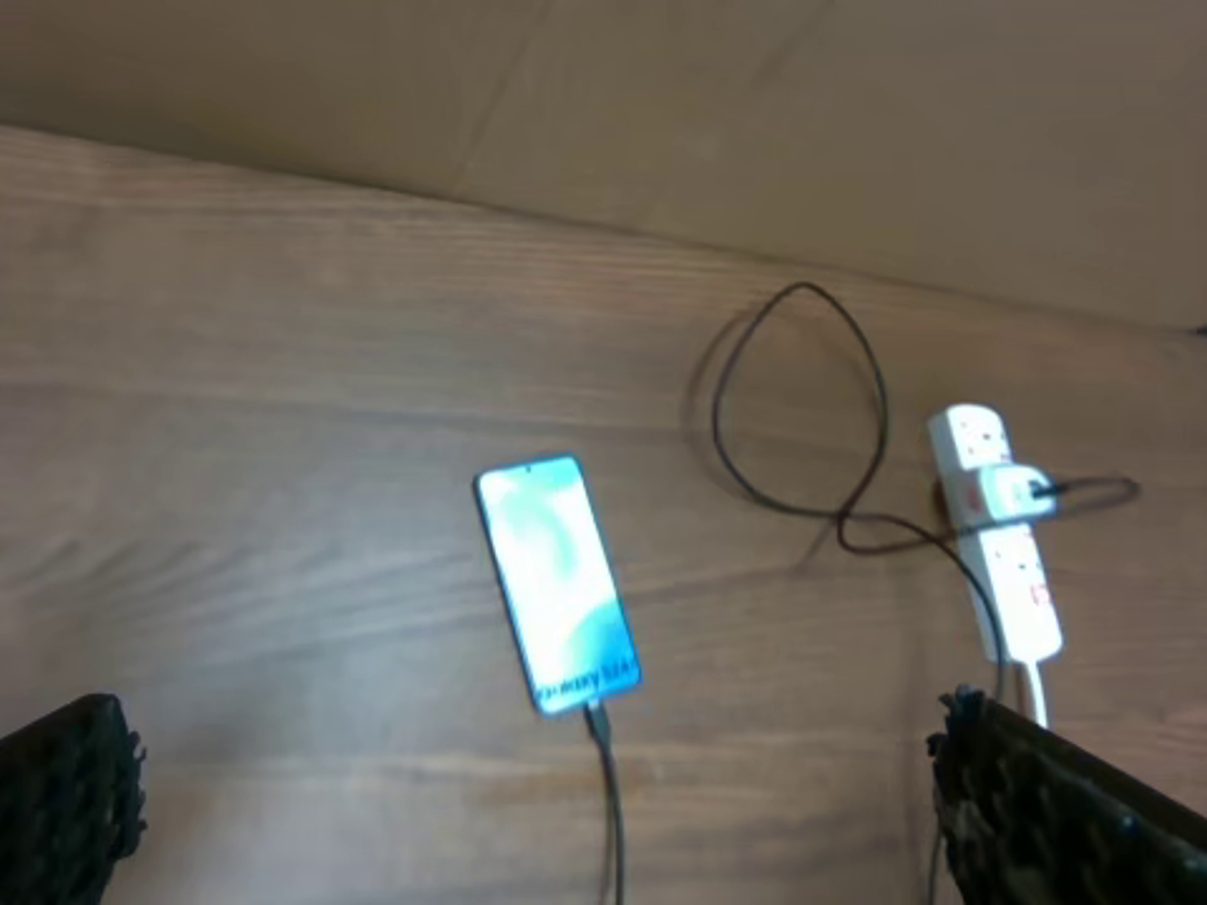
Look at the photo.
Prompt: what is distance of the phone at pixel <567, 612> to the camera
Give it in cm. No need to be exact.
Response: Close to 52 centimetres.

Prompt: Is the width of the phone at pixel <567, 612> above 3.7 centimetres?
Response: yes

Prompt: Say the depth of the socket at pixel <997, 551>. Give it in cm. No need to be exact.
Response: Roughly 64 centimetres from the viewpoint.

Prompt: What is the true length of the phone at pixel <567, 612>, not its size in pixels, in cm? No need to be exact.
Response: Roughly 16 centimetres.

